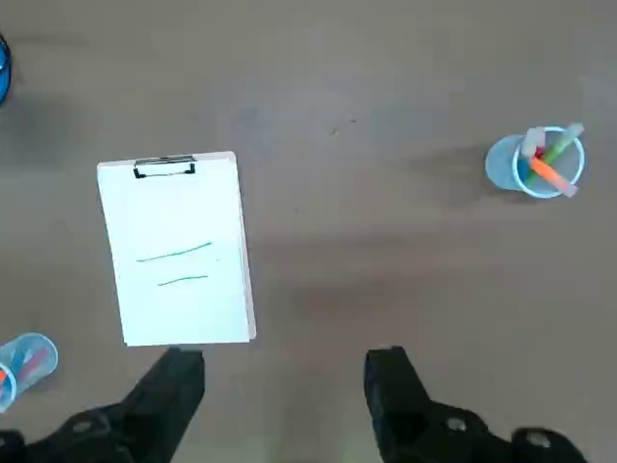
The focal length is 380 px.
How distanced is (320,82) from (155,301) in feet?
1.44

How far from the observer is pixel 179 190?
0.59 meters

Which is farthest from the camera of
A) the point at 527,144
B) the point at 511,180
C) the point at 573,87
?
the point at 573,87

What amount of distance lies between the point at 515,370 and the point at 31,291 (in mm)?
830

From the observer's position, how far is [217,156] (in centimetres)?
58.3

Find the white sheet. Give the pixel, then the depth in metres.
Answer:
(175, 253), 0.610 metres

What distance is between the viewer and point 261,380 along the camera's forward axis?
2.130 ft

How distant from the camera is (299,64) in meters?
0.56

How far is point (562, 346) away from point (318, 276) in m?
0.42

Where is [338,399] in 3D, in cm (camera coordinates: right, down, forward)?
(5.3, 29.2, 65.1)

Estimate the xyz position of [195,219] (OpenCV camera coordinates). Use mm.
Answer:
(-179, -18, 599)

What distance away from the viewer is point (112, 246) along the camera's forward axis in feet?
2.01

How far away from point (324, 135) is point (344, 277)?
22.6 centimetres

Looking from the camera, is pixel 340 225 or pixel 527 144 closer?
pixel 527 144

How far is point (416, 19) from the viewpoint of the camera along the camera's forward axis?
544 mm

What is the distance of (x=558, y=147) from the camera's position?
0.48 metres

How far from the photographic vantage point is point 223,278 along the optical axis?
0.62m

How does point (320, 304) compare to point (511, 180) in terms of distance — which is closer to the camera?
point (511, 180)
